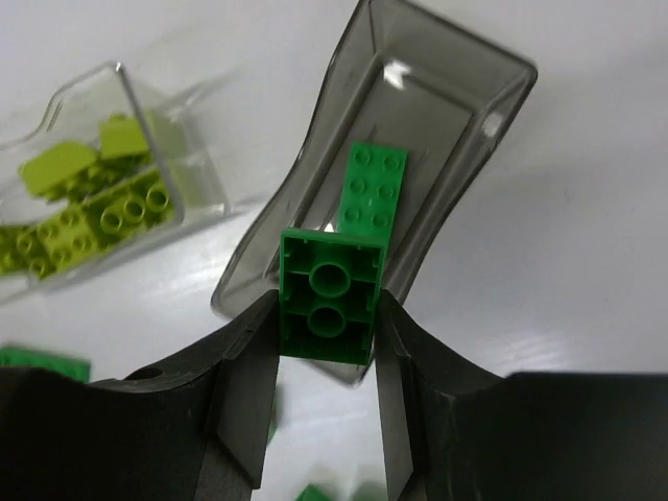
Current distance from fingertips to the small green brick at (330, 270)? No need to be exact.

The small green brick at (330, 270) sits 0.02 m from the gripper's fingertips.

